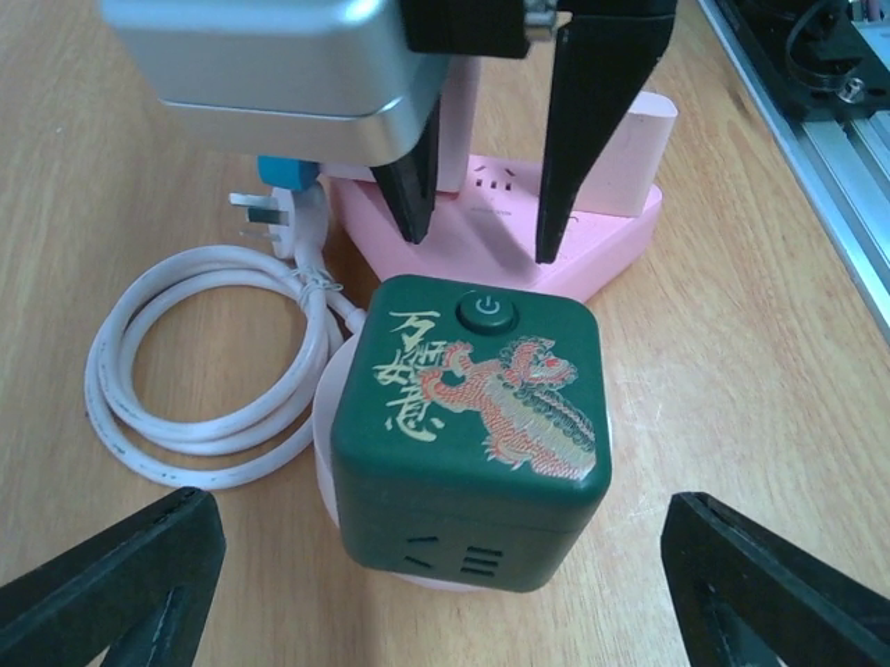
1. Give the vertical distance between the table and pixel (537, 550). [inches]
3.4 inches.
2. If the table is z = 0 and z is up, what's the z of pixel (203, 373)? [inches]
0.0 inches.
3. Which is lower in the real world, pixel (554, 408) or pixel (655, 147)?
Pixel (655, 147).
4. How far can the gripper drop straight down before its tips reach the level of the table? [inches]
4.4 inches.
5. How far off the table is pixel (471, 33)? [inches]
6.6 inches.
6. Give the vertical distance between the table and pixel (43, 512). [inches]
0.0 inches.
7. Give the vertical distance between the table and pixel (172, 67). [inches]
6.4 inches.
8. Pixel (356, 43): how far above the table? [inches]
6.8 inches.
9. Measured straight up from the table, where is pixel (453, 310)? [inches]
4.0 inches.
